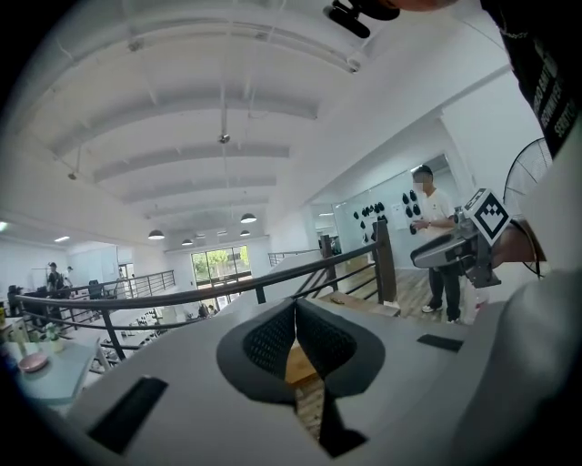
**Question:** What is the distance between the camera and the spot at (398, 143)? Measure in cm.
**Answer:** 144

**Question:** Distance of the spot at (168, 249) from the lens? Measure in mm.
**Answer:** 5164

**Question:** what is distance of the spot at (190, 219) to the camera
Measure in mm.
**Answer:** 5400

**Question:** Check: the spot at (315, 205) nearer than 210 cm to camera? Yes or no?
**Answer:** no

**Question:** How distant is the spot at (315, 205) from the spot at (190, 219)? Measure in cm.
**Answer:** 549

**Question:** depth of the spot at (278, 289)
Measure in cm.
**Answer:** 243

